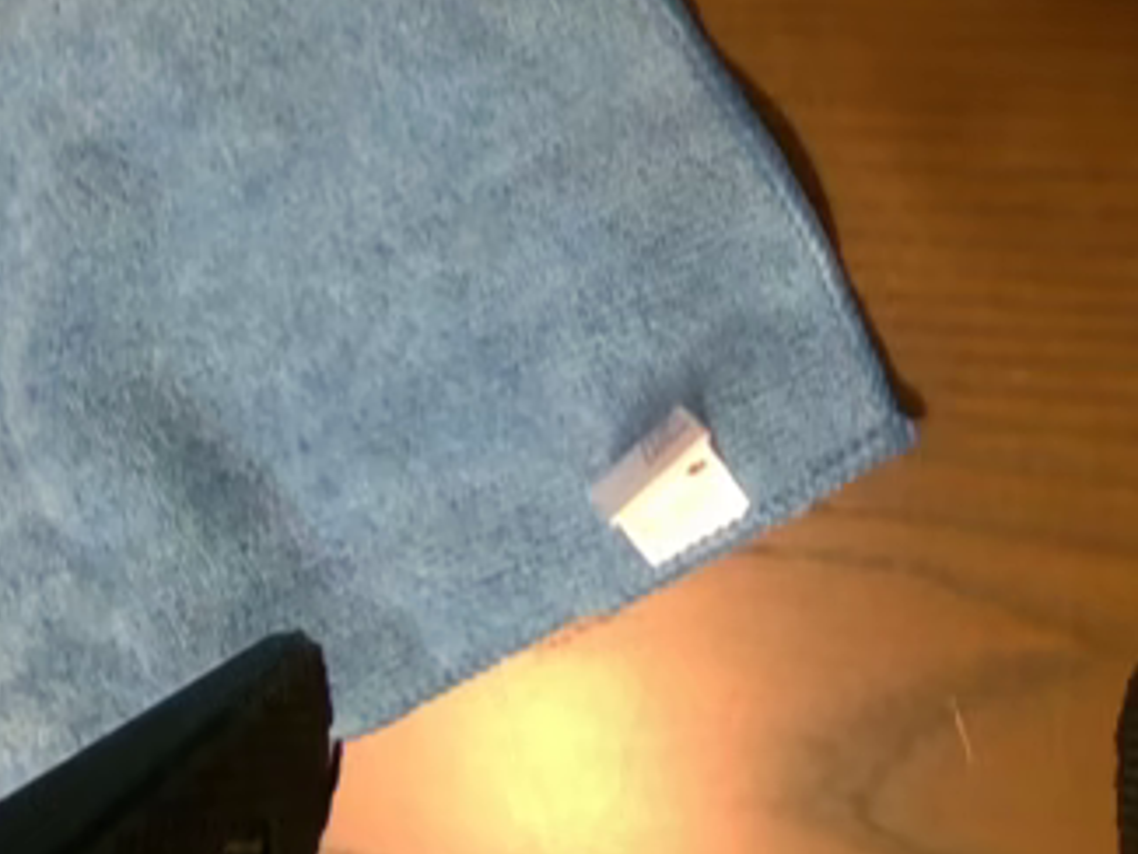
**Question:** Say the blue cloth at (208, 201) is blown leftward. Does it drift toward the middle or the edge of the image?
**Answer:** The edge

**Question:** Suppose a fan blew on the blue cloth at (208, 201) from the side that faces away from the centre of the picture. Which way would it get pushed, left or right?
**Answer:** Right

